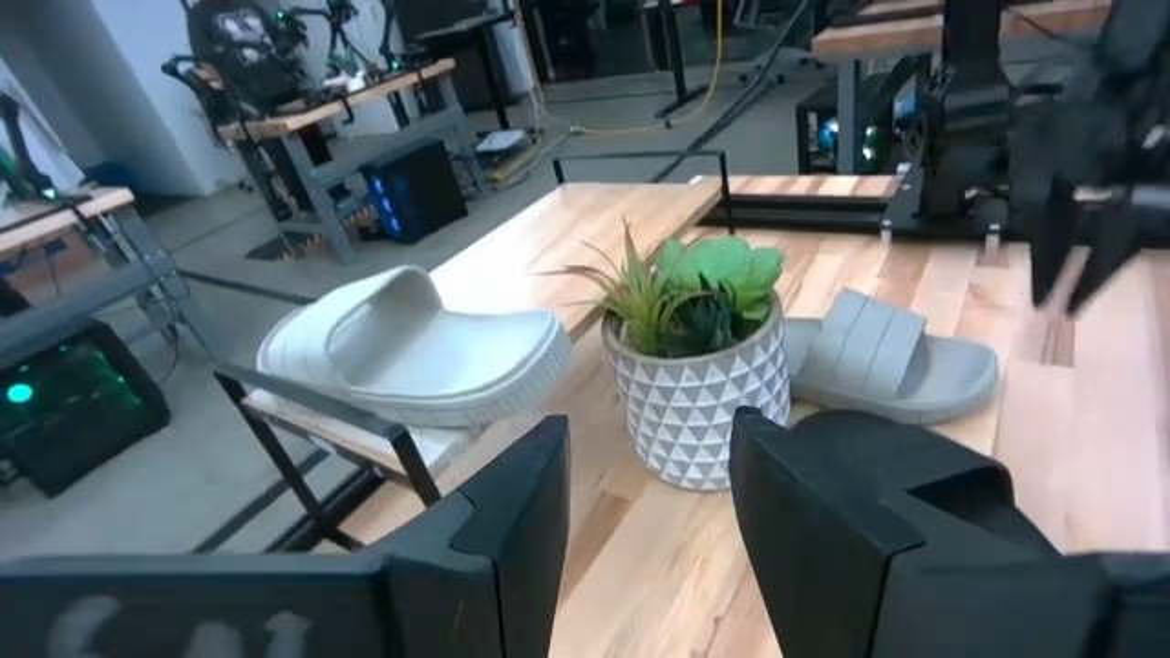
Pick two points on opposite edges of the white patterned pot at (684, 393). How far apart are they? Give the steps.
Actual size ≈ 12.1 cm
Edges: (625, 407), (789, 389)
Size in pixels = √((789 − 625)² + (407 − 389)²) = 165 px
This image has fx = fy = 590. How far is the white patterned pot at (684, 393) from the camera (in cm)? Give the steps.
Depth = focal length × actual size ÷ size in pixels = 590 × 12.1 ÷ 165 = 43.3 cm
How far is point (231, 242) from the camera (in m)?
4.531
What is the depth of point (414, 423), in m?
0.338
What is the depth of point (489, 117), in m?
5.222
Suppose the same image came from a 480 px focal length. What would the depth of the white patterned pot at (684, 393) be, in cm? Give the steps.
Depth = focal length × actual size ÷ size in pixels = 480 × 12.1 ÷ 165 = 35.2 cm
